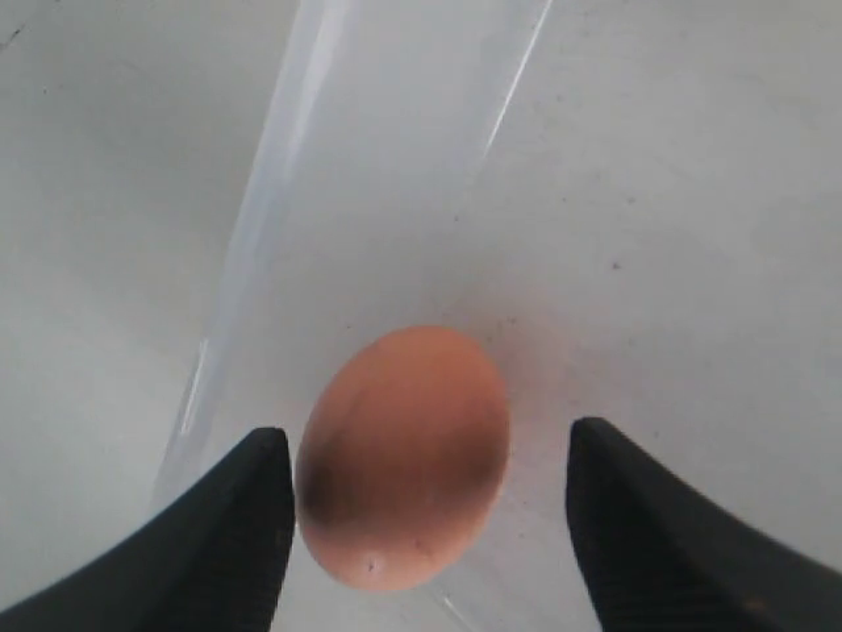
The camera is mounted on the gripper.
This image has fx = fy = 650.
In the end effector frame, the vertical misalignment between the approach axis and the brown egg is 6 millimetres up.
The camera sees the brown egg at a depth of 116 millimetres.
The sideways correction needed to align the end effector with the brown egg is 4 millimetres left.
